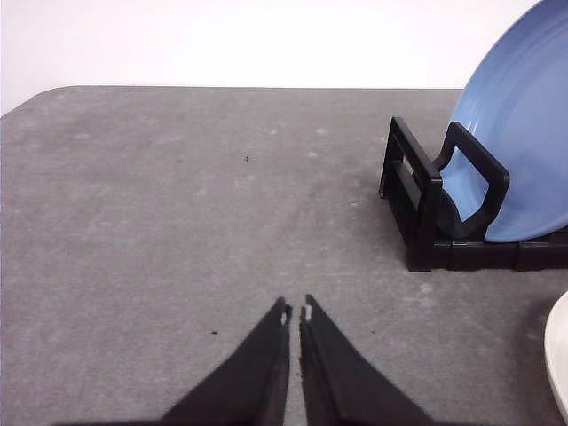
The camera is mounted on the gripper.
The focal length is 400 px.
Which one's further back, point (459, 23) or point (341, 270)?
point (459, 23)
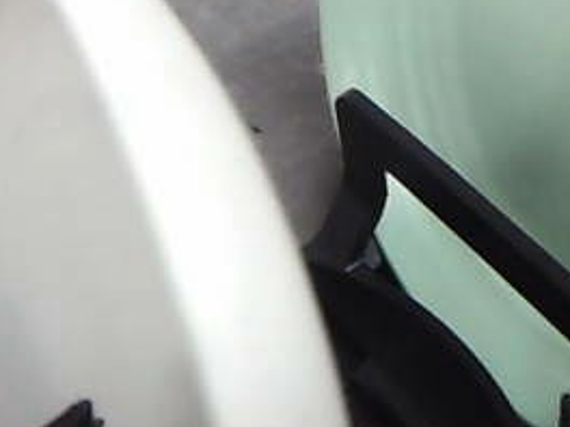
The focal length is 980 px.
Which one's further back, point (115, 121) or point (480, 320)?
point (480, 320)
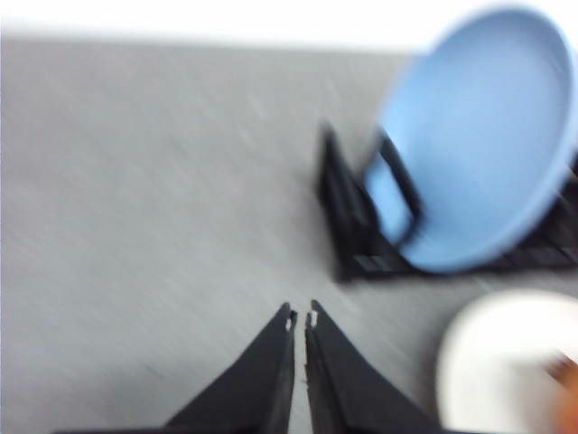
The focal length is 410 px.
Which one's further back, point (304, 333) or point (511, 80)?
point (511, 80)
